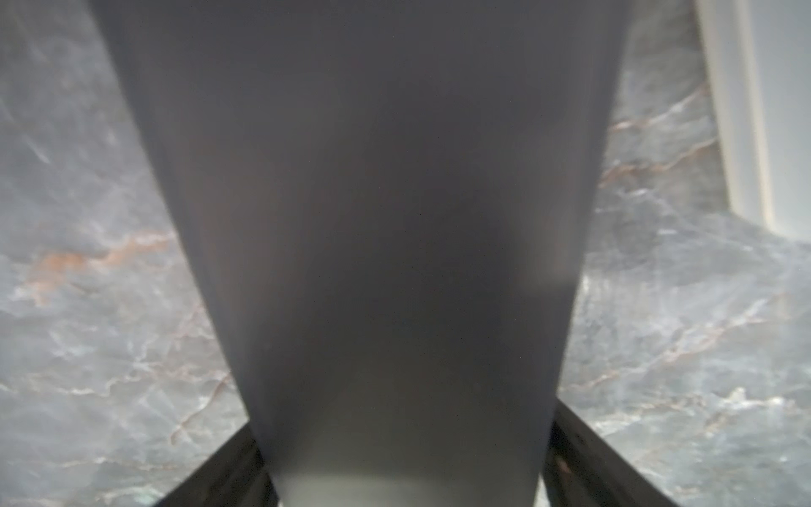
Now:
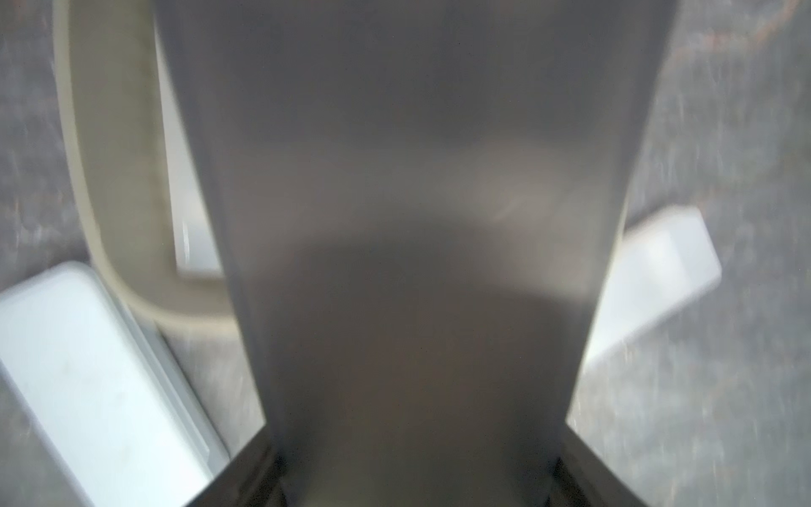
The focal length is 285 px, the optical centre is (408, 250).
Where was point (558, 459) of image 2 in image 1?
on the gripper
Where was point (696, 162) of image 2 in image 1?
out of view
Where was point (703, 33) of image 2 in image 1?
out of view
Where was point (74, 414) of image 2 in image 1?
out of view
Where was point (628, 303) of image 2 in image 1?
out of view
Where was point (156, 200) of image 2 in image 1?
out of view
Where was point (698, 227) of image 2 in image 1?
out of view
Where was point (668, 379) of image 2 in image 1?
out of view
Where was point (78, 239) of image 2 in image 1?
out of view
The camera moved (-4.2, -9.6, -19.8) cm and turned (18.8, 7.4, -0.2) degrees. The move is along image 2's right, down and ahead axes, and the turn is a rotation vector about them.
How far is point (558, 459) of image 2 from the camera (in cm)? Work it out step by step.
Match in image 1: it moves with the camera, so can't triangulate
Depth: about 6.9 cm
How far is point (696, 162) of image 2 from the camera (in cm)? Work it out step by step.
Match in image 1: out of view, so can't triangulate
Depth: about 27.6 cm
